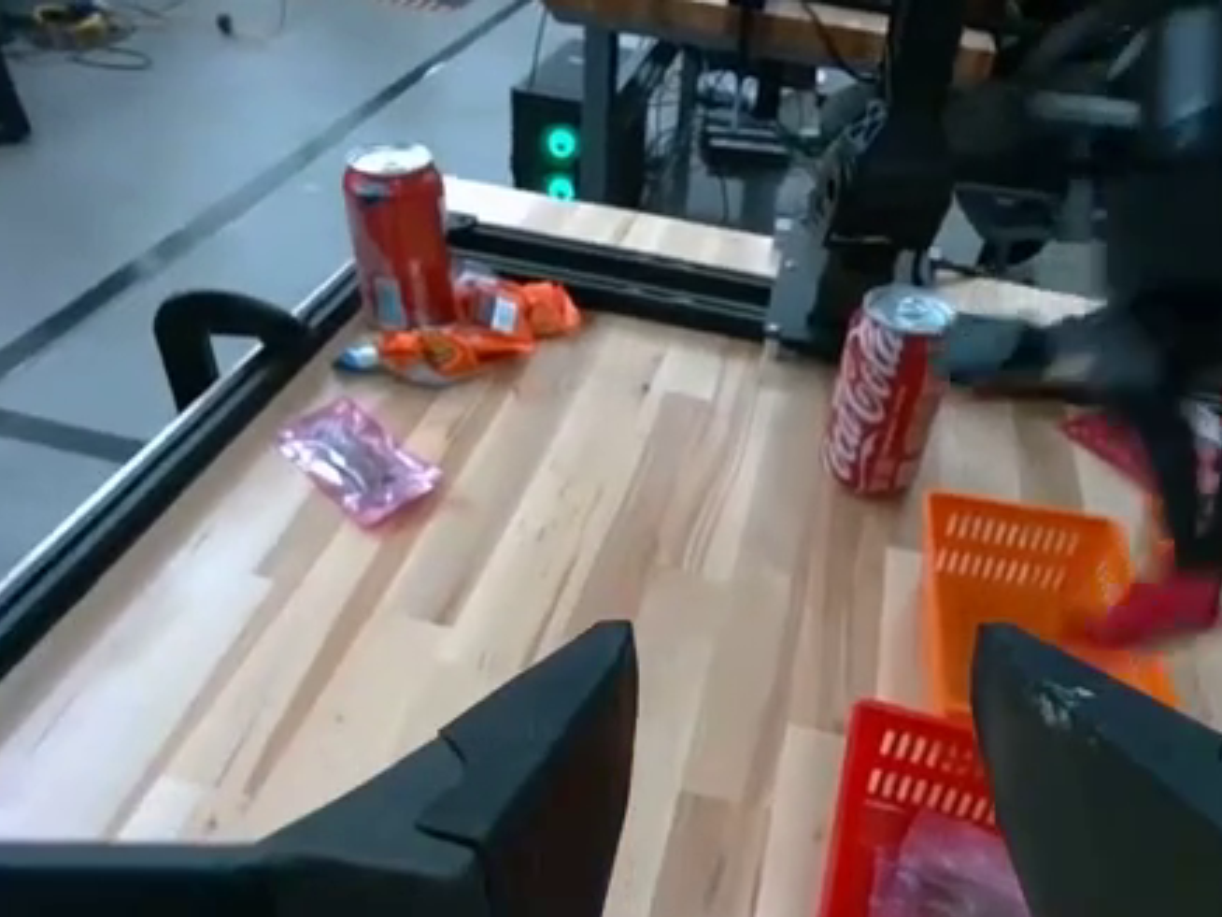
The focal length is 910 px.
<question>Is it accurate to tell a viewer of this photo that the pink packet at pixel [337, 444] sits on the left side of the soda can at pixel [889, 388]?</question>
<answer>yes</answer>
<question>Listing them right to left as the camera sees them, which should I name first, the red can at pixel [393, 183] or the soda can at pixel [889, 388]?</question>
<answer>the soda can</answer>
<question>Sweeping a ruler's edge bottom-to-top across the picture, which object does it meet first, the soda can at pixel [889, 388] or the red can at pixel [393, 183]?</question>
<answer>the soda can</answer>
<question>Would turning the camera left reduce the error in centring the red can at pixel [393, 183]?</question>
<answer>yes</answer>
